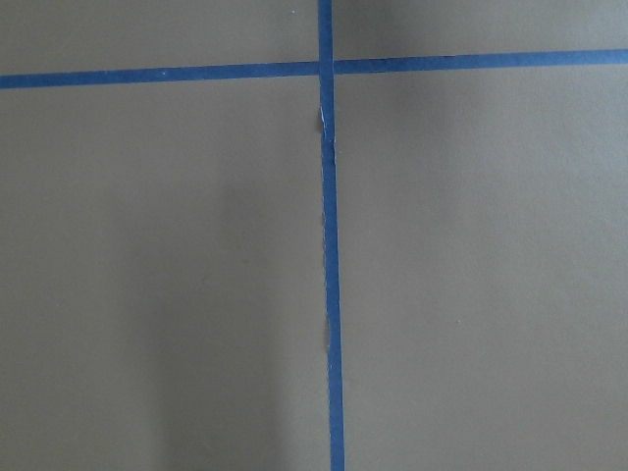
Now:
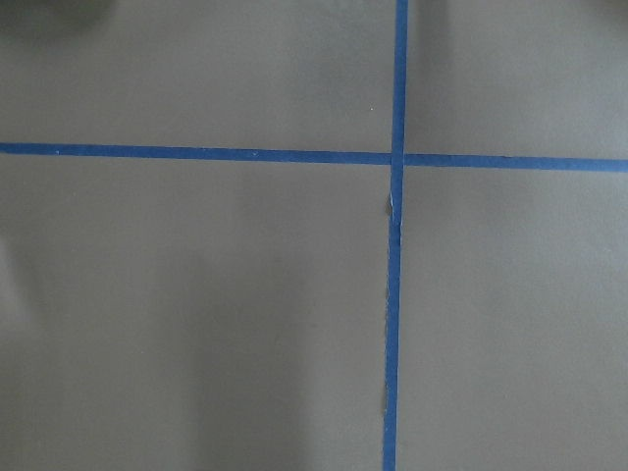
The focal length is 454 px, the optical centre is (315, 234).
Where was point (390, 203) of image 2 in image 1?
[320, 118]
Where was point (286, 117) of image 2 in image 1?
[196, 28]
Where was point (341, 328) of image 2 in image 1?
[276, 261]
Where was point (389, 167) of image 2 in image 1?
[317, 77]
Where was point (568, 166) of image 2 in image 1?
[518, 62]
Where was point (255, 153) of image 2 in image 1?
[164, 72]
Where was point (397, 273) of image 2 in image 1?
[333, 196]
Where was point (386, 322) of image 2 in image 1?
[324, 251]
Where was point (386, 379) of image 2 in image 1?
[327, 313]
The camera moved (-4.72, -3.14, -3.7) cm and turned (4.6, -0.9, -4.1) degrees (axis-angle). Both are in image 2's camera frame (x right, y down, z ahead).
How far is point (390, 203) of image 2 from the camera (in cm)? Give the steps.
In image 1: (320, 118)
Lens distortion: small
Corrected for the turn = (320, 118) rotated by (-4.6, 0.9, 4.1) degrees = (334, 157)
Shift in x = 334 − 390 = -56 px
Pixels from centre = 334 − 315 = 19 px
Depth = (focal length × move right − pixels from centre × move ahead) / shift = (454 × (-4.72) − 19 × (-3.7)) / (-56) = (-2142.88 − (-70.3)) / (-56) = -2072.58 / (-56) = 37.0 cm
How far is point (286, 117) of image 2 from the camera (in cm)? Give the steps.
In image 1: (196, 28)
Lens distortion: small
Corrected for the turn = (196, 28) rotated by (-4.6, 0.9, 4.1) degrees = (221, 64)
Shift in x = 221 − 286 = -65 px
Pixels from centre = 221 − 315 = -94 px
Depth = (focal length × move right − pixels from centre × move ahead) / shift = (454 × (-4.72) − (-94) × (-3.7)) / (-65) = (-2142.88 − 347.8) / (-65) = -2490.68 / (-65) = 38.3 cm
